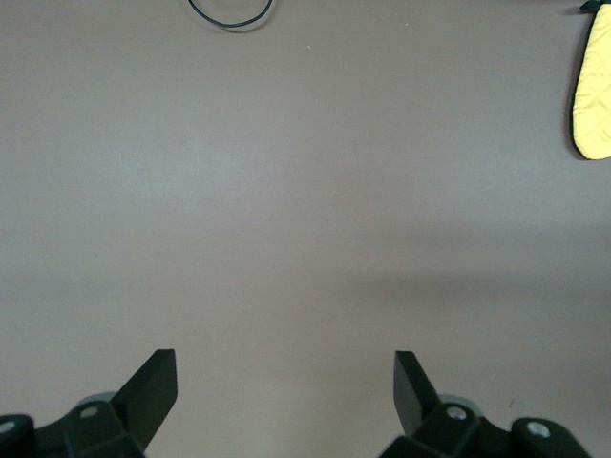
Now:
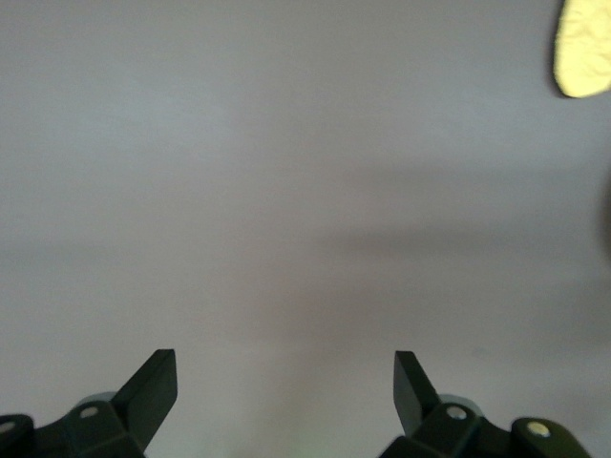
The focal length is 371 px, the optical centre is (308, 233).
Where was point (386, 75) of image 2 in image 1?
[419, 138]
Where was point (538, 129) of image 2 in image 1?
[561, 187]
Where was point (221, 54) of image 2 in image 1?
[277, 119]
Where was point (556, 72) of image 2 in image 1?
[575, 138]
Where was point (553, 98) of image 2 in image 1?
[573, 160]
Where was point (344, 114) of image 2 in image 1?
[382, 171]
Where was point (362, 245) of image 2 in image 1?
[396, 289]
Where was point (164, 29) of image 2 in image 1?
[232, 98]
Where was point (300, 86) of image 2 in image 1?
[344, 146]
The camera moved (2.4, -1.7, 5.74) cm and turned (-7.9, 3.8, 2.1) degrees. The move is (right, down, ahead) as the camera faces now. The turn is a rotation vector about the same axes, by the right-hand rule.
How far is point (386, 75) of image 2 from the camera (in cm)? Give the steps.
Same point in image 1: (419, 138)
Lens distortion: small
Corrected for the turn = (419, 138) rotated by (7.9, -3.8, -2.1) degrees = (393, 80)
Disparity in x = 393 - 386 = 7 px, too small to triangulate
Estimated depth ≈ 51.6 cm
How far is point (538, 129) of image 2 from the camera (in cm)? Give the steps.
Same point in image 1: (561, 187)
Lens distortion: small
Corrected for the turn = (561, 187) rotated by (7.9, -3.8, -2.1) degrees = (530, 128)
Disparity in x = 530 - 538 = -8 px, too small to triangulate
Estimated depth ≈ 54.6 cm
